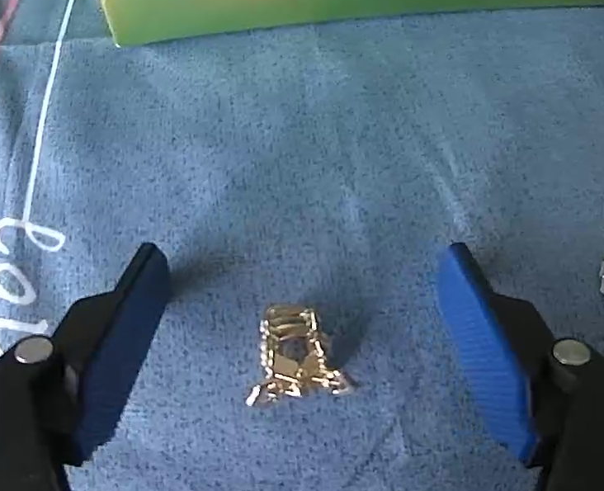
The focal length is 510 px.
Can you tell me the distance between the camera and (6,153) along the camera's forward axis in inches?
5.65

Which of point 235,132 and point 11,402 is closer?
point 11,402

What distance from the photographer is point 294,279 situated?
129mm

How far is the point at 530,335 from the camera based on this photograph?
0.085m

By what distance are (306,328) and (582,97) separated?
0.403ft

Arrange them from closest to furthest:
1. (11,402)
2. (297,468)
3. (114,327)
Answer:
(11,402) → (114,327) → (297,468)

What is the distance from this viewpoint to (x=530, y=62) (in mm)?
159

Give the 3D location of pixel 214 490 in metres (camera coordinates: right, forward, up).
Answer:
(-0.019, 0.108, -0.058)

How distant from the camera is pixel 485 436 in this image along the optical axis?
11.2 centimetres

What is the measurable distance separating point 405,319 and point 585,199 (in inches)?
2.69

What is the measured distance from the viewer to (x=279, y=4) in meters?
0.152

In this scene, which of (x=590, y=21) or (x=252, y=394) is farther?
(x=590, y=21)

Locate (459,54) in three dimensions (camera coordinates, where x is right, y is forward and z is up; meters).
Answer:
(0.055, 0.160, 0.064)

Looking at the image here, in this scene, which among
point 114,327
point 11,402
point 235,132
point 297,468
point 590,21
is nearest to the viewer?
point 11,402

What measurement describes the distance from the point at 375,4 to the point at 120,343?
136 mm

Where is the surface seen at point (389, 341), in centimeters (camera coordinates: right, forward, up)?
(2.1, 12.3, -2.4)

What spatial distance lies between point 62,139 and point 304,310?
9.2cm

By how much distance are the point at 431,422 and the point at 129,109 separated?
12.6 cm

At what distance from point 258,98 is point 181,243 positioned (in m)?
0.052

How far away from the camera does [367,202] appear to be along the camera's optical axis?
0.138 m

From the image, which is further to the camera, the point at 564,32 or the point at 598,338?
the point at 564,32

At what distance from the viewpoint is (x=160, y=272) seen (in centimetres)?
11.9

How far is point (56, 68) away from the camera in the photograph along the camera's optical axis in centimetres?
15.8
